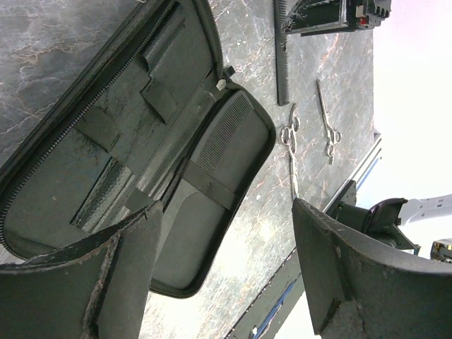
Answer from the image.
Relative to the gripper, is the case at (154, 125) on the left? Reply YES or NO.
YES
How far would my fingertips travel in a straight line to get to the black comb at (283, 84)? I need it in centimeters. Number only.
27.5
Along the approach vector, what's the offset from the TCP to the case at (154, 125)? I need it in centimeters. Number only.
9.3
